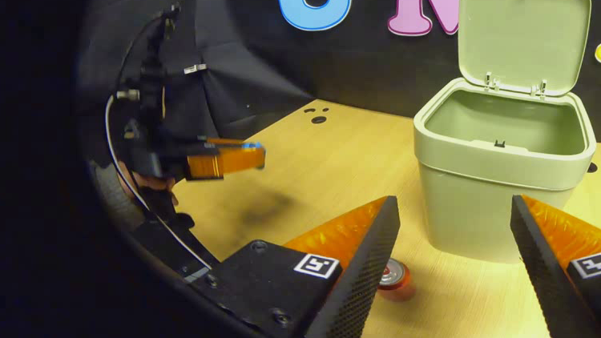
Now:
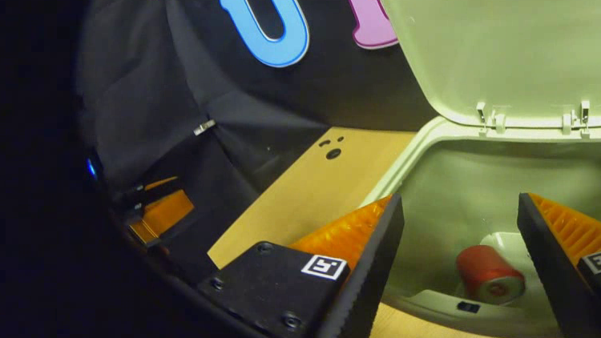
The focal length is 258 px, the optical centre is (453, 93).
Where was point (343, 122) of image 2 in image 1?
[331, 95]
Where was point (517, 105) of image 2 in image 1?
[508, 77]
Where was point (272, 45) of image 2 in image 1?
[308, 10]
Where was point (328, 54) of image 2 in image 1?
[354, 30]
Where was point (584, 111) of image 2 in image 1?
[543, 85]
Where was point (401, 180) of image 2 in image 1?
[441, 99]
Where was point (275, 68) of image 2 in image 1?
[298, 30]
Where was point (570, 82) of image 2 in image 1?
[538, 67]
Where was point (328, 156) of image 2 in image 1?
[313, 121]
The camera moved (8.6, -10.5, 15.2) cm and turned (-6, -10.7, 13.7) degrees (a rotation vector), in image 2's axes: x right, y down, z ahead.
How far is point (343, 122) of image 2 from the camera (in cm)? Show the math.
Same point in image 1: (331, 95)
Lens distortion: too large to triangulate
Depth ≈ 73.3 cm
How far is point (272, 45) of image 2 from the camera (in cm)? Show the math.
Same point in image 1: (308, 10)
Lens distortion: too large to triangulate
Depth ≈ 50.8 cm
